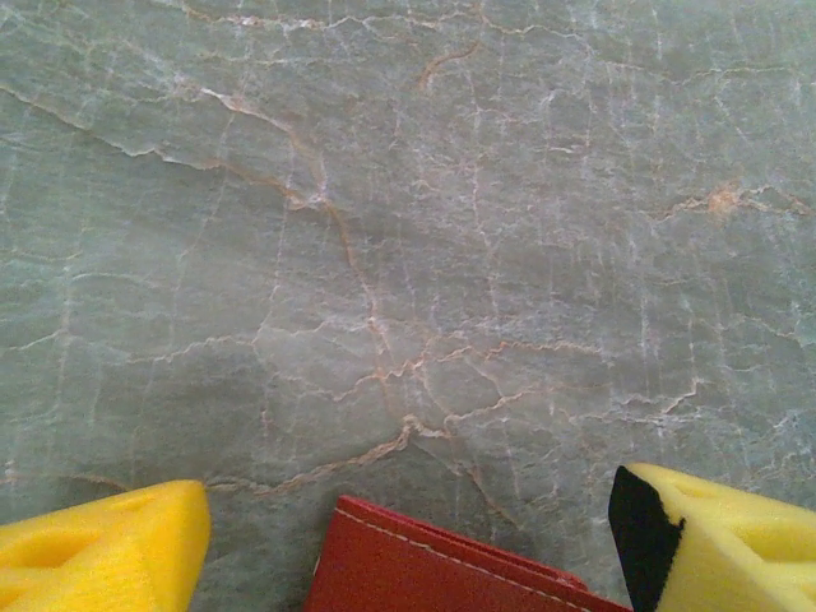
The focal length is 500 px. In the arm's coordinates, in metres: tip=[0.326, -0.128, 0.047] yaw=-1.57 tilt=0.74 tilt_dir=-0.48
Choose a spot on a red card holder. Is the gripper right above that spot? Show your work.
Red card holder: pixel (392, 561)
Spot straight below the gripper: (352, 469)
Gap right in the picture: about 0.002 m
Gap up in the picture: about -0.017 m
Picture right, in the arm's axes = (cos(yaw), sin(yaw)) = (cos(-1.57), sin(-1.57)) = (0.001, -1.000)
Picture up, in the arm's axes = (-sin(yaw), cos(yaw)) = (1.000, 0.001)
Move = gap right * picture right + gap up * picture up = 0.002 * (0.001, -1.000) + (-0.017) * (1.000, 0.001) = (-0.017, -0.002) m
New position = tip + move = (0.326, -0.128) + (-0.017, -0.002) = (0.309, -0.130) m
Distance to move = sqrt((-0.017)^2 + (-0.002)^2) = 0.017 m
Lined up (within 0.02 m)? 0.017 < 0.02, so yes
